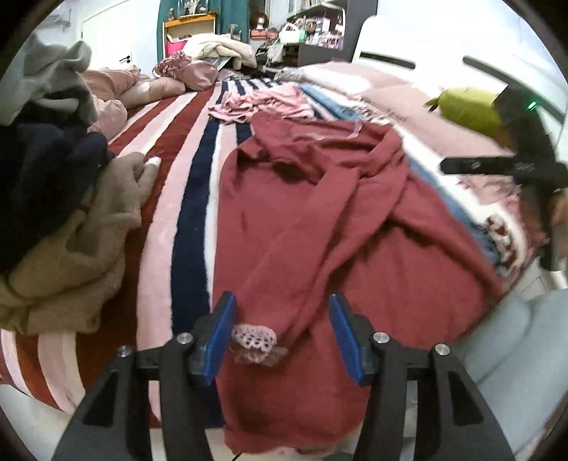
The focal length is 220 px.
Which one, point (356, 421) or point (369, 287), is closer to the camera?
point (356, 421)

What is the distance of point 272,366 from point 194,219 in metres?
0.162

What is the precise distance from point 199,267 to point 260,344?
94mm

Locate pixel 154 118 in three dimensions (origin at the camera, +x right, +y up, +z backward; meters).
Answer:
(-0.390, 0.371, -0.498)

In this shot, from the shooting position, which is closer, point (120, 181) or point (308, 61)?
point (120, 181)

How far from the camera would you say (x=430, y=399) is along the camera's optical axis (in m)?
0.046

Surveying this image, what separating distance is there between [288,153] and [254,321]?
212mm

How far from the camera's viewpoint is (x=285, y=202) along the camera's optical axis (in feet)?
0.743

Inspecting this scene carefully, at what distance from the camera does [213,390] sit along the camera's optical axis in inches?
4.58

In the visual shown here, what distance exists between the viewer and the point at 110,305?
0.450 feet

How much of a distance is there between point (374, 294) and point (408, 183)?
210 millimetres

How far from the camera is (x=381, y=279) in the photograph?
0.171m

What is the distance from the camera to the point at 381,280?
6.71 inches

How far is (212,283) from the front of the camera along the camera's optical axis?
166 mm

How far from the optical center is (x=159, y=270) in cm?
16.9

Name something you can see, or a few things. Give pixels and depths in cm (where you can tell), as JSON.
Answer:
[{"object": "dark red knit garment", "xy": [320, 220], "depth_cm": 17.2}, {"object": "pink lace cuff", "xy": [254, 340]}]

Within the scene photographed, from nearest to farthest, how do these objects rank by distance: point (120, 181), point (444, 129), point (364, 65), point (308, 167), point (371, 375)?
point (371, 375), point (120, 181), point (308, 167), point (444, 129), point (364, 65)

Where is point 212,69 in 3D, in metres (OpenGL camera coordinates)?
(-0.336, 0.812, -0.753)
